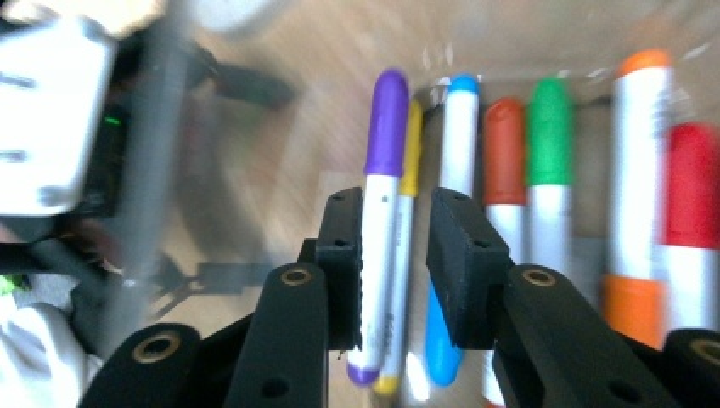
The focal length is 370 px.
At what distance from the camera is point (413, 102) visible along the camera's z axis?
0.180 metres

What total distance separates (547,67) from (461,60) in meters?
0.041

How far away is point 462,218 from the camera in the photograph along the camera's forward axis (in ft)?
0.279

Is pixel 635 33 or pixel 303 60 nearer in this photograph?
pixel 635 33

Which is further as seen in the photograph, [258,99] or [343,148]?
[258,99]

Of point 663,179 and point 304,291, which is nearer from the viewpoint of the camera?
point 304,291

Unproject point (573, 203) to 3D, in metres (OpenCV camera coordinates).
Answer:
(0.096, 0.000, 0.164)

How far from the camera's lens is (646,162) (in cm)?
14.0

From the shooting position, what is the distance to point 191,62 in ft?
0.617

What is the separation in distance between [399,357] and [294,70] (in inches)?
6.64

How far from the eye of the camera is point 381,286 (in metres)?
0.156

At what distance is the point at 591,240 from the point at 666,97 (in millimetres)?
63

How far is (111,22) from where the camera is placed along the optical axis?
0.277 meters

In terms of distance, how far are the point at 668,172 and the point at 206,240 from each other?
232 mm

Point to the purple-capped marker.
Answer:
(381, 211)

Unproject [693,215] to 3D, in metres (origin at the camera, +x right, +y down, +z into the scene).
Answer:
(0.122, 0.004, 0.133)

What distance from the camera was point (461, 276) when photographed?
0.255 ft

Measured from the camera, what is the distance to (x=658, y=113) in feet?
0.463
